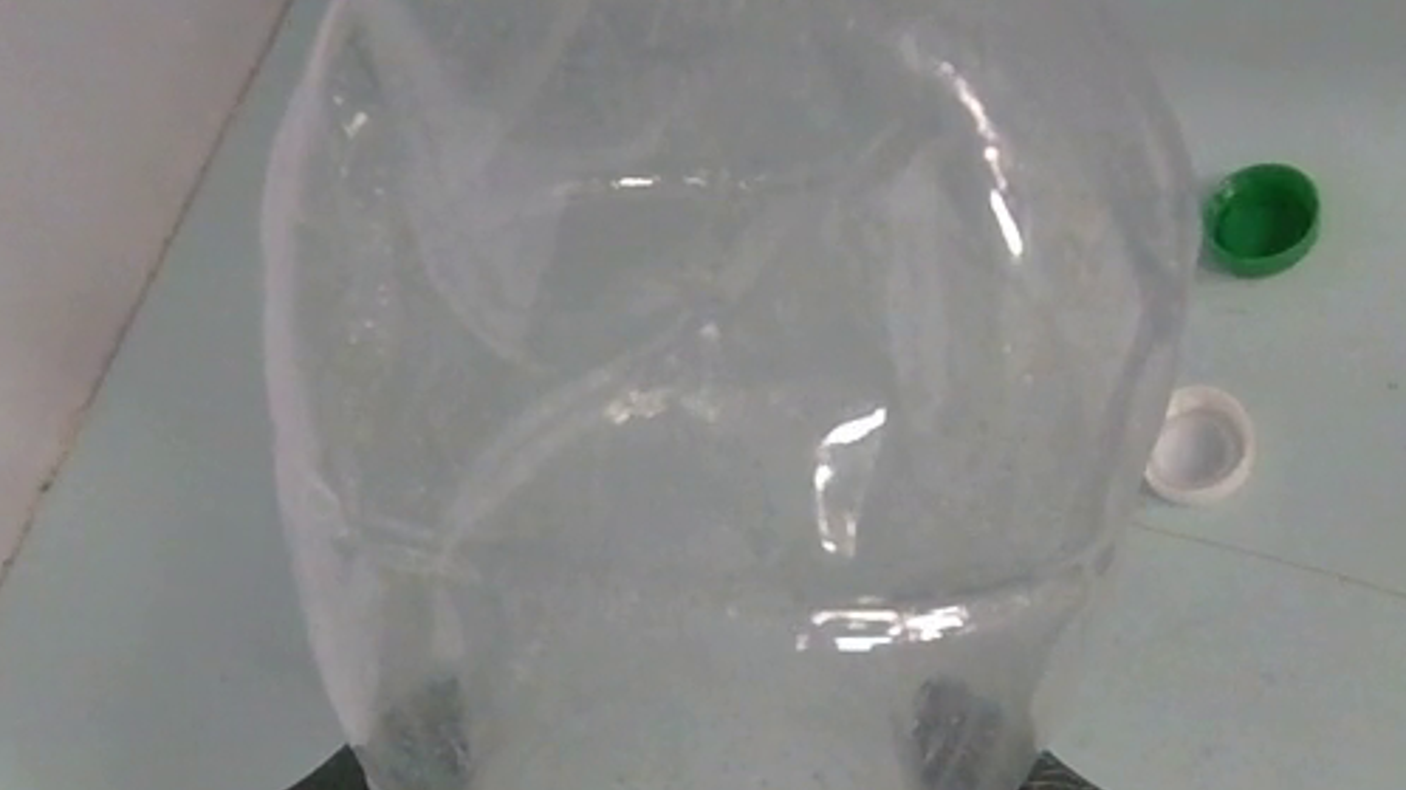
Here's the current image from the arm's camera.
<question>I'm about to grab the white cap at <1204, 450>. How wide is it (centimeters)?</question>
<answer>2.6cm</answer>
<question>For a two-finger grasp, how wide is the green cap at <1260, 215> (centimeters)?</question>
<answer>3.0cm</answer>
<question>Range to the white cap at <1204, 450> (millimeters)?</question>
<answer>332mm</answer>
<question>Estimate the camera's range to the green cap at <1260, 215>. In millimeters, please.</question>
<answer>341mm</answer>
